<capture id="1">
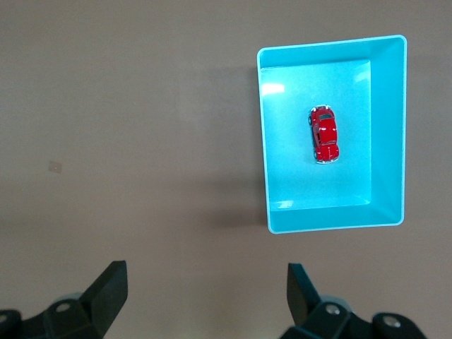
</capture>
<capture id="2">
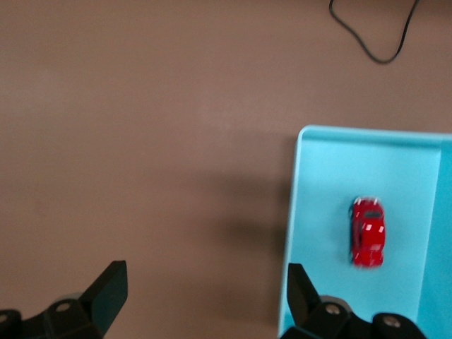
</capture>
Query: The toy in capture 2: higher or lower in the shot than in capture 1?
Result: lower
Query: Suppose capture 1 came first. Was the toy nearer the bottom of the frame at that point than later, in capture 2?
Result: no
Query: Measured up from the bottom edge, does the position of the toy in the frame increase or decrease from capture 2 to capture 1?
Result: increase
